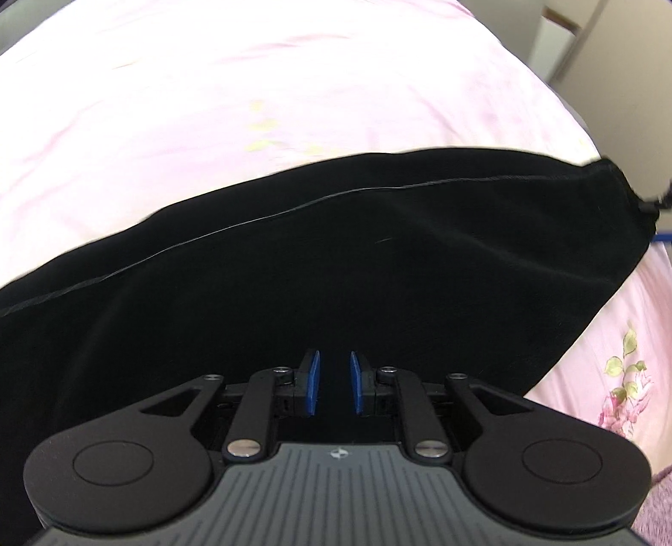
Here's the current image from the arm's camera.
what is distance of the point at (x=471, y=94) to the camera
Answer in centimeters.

35cm

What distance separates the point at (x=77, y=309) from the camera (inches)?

7in

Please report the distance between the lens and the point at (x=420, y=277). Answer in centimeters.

23cm

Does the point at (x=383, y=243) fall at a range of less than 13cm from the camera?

no

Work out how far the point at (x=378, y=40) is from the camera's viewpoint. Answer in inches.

15in

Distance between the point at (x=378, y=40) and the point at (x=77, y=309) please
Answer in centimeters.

51cm

